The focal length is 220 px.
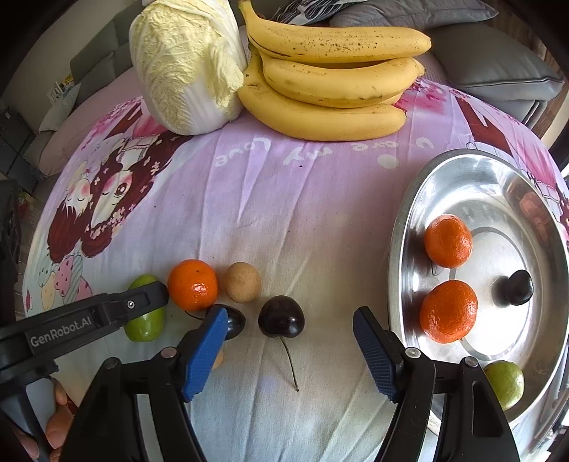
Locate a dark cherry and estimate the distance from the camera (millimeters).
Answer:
[281,316], 124 millimeters

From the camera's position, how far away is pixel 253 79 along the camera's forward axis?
0.16 meters

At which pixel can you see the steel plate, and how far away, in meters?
[409, 227], 0.121 meters

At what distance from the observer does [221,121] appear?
0.20m

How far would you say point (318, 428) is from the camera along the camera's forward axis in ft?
0.36

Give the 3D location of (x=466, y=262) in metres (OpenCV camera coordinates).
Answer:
(0.141, 0.010, 0.131)

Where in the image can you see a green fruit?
(505, 379)

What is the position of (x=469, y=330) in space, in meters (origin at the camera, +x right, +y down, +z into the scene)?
(0.108, 0.048, 0.090)

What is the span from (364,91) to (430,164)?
83 millimetres

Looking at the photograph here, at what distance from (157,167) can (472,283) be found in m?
0.33

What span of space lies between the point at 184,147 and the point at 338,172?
17.7 cm

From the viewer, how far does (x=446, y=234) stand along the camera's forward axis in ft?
0.37

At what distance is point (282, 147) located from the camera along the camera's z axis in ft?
0.62

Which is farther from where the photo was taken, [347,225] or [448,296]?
[347,225]

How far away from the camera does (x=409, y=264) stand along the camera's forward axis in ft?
0.41

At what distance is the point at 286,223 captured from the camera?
161 millimetres

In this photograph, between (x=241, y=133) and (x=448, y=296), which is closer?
(x=448, y=296)

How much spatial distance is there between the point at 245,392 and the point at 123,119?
502 mm

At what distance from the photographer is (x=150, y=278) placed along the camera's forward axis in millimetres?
145

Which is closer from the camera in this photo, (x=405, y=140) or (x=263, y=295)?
(x=263, y=295)

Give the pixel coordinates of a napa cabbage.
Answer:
(185, 68)
